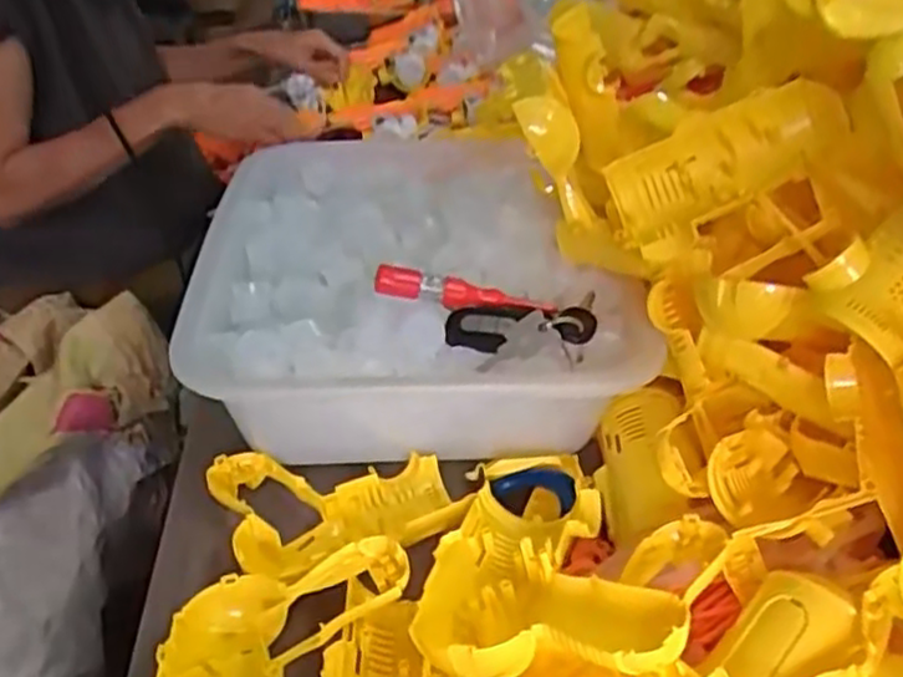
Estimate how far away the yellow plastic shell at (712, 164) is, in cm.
49.1
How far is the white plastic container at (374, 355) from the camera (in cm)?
65.3
